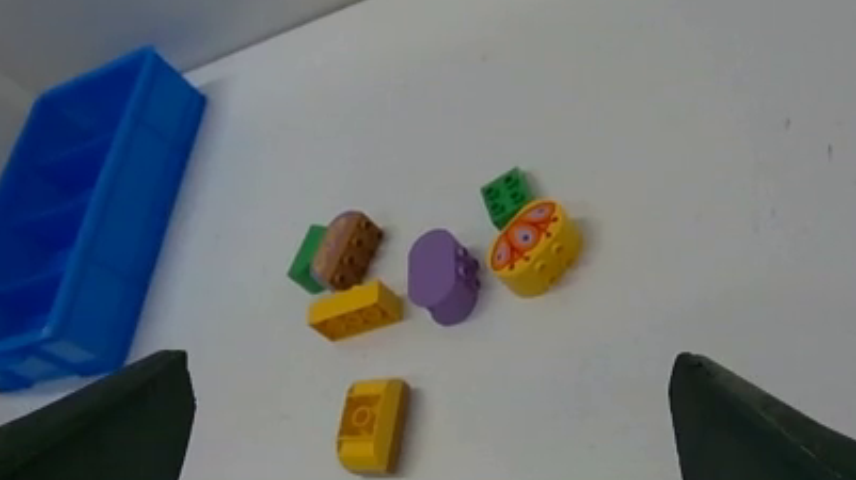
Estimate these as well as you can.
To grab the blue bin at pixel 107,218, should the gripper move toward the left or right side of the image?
left
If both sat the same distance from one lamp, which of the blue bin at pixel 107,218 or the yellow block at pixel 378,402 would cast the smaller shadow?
the yellow block
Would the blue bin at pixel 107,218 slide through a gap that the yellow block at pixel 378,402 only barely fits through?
no
